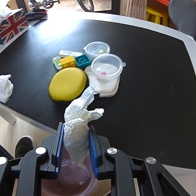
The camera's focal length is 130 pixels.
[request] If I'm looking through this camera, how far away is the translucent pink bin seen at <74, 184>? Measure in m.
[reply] 0.489
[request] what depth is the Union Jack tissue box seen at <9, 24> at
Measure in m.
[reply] 0.366
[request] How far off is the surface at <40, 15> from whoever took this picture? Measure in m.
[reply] 0.489
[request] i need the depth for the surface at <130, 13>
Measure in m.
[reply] 1.150
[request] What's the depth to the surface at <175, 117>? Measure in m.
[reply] 0.222
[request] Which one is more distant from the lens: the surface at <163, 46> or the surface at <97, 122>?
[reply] surface at <163, 46>
